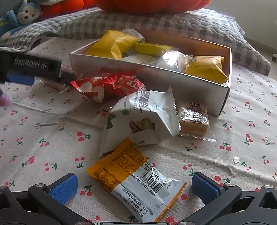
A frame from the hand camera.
The range offset of the cracker pack at [193, 118] beyond the orange-and-white packet at [137, 183] is 4.9 centimetres.
The surface at [191, 58] sits 29.2 centimetres from the camera.
Of the pair the white nut bag at [141, 119] and the toy monkey at [24, 17], the one farther out is the toy monkey.
The distance of the white nut bag at [141, 119] from the cracker pack at [193, 118] is about 5.9 centimetres.
Seen from the camera, the surface at [78, 216] lies at a depth of 5.9 centimetres.
The distance of the surface at [108, 96] from the orange-and-white packet at [137, 183] is about 12.0 centimetres.
